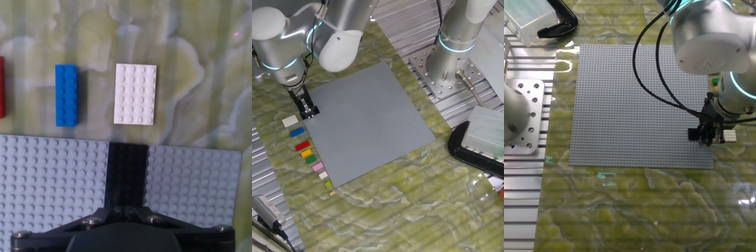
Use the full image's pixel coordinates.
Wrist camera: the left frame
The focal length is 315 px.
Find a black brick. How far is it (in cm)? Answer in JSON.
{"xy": [127, 171], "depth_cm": 26.3}
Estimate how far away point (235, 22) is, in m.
0.253
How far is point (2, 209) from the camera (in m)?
0.263
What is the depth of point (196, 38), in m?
0.253
